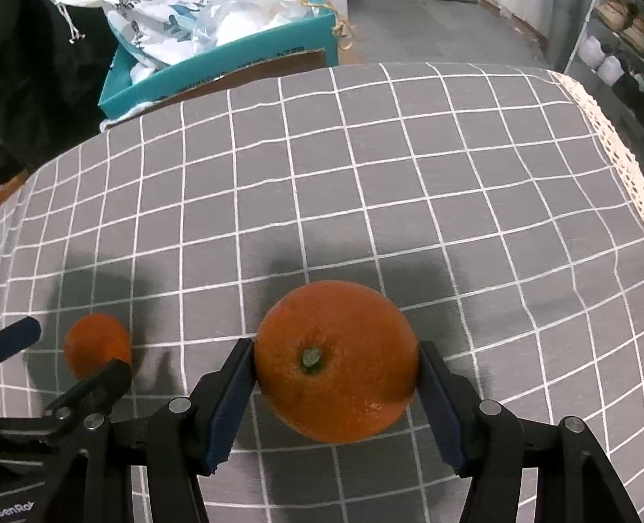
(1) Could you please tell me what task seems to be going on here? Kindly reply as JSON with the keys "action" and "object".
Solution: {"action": "grasping", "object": "orange fruit"}
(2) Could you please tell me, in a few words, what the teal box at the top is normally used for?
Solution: Storing or holding items
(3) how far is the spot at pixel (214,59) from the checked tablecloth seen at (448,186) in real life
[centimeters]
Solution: 33.7 cm
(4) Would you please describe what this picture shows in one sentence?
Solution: A black gripper reaches around an orange on a grey cloth with a white grid pattern, with another orange-coloured item to the left and a teal box in the background.
